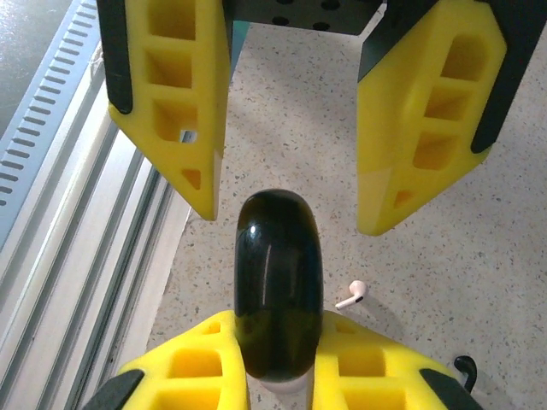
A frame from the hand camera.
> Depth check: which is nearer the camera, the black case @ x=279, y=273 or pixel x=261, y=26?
The black case @ x=279, y=273.
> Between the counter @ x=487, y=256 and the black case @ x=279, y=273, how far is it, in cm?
33.2 centimeters.
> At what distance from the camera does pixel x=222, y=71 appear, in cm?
9.0 centimeters.
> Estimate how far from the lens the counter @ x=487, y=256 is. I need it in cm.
32.5 centimeters.
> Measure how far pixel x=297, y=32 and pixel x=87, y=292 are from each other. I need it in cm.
32.6 centimeters.
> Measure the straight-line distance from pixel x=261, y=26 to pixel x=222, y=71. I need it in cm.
30.9 centimeters.
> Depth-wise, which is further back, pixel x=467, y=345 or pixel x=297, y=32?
Pixel x=297, y=32.
